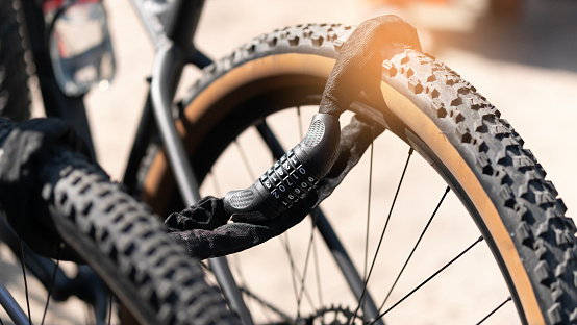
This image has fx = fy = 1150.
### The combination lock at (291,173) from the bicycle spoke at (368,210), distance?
In the real scene, the combination lock at (291,173) and the bicycle spoke at (368,210) are separated by 204 mm, point to point.

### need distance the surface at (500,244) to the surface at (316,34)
Going straight from the surface at (500,244) to the surface at (316,34) covers 253 mm.

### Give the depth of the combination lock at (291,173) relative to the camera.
The combination lock at (291,173) appears at a camera distance of 913 mm.

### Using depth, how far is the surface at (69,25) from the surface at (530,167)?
Measured point to point, the surface at (69,25) and the surface at (530,167) are 658 mm apart.

